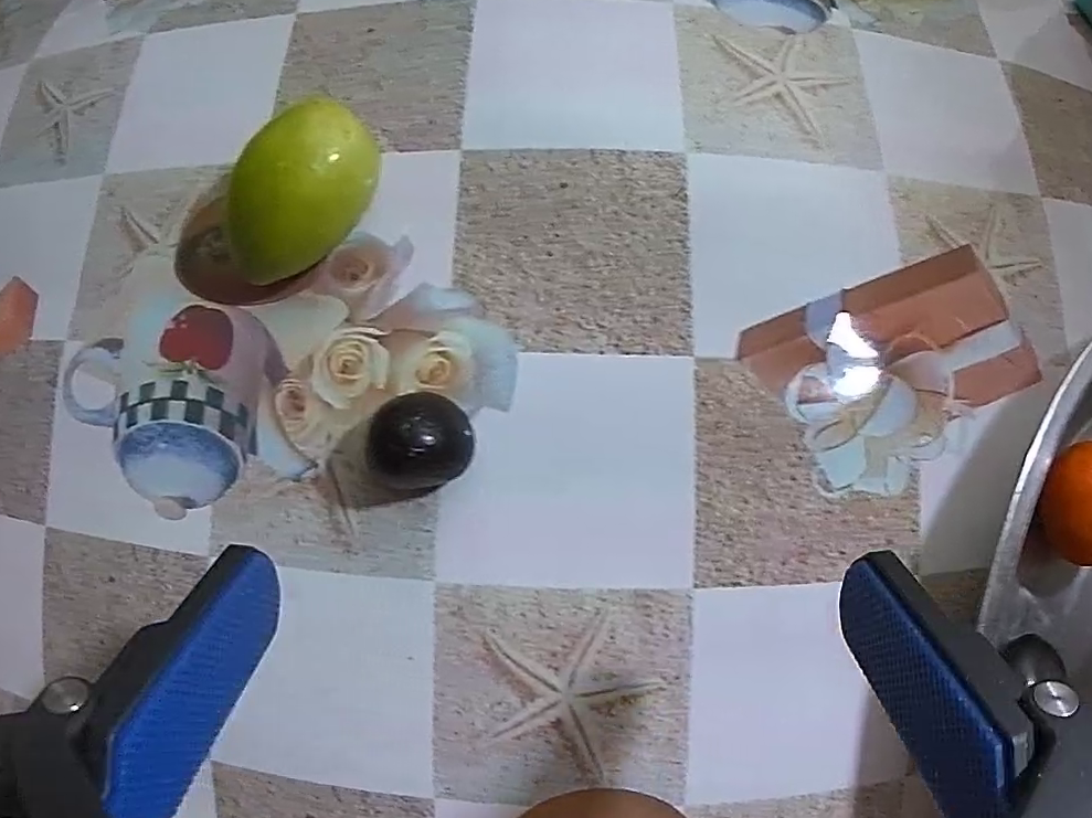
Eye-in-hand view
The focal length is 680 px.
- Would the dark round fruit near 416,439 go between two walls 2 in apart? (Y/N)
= Y
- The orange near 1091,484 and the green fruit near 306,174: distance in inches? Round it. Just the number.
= 9
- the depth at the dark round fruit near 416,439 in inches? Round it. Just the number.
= 6
